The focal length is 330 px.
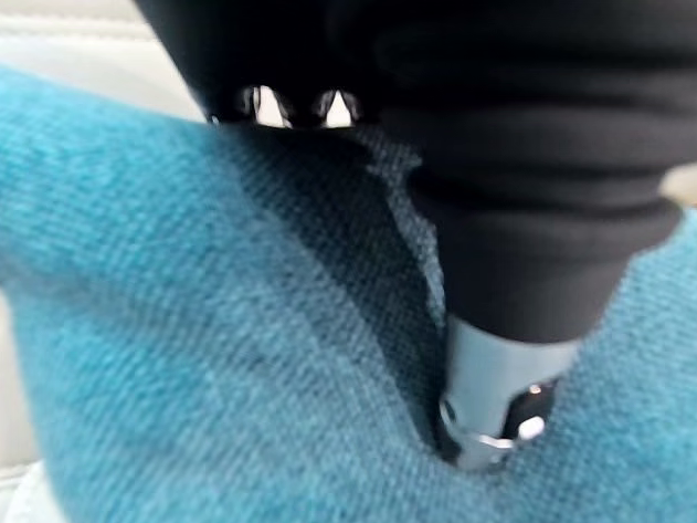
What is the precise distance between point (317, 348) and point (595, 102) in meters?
0.083

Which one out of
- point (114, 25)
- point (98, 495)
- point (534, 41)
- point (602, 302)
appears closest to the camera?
point (534, 41)

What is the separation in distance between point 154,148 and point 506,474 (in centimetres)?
14.0

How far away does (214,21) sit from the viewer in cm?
6.3

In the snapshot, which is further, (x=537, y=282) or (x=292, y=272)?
(x=292, y=272)

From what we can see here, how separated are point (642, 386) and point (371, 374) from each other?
0.082 meters

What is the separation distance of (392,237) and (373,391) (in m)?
0.047

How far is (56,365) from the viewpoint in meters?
0.094

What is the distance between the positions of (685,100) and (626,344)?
88mm

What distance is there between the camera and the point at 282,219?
0.102 metres

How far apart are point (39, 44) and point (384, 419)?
18.2 cm

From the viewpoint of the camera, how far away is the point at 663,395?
9.6cm

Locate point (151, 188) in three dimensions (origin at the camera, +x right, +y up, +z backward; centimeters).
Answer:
(-5.7, 2.1, -9.9)

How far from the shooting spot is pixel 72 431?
0.300ft

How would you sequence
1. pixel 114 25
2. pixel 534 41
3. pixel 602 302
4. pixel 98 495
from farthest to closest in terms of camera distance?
pixel 114 25
pixel 98 495
pixel 602 302
pixel 534 41

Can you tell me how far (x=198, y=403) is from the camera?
9.2 centimetres

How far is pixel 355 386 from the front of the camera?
97 mm

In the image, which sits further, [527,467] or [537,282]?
[527,467]

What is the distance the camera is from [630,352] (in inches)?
3.98

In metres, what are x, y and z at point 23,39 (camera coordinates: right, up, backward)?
(-0.120, 0.082, -0.125)

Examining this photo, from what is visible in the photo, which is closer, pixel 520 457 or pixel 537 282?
pixel 537 282

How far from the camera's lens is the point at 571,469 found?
93 millimetres

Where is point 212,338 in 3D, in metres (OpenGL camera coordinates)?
(-0.039, -0.022, -0.095)
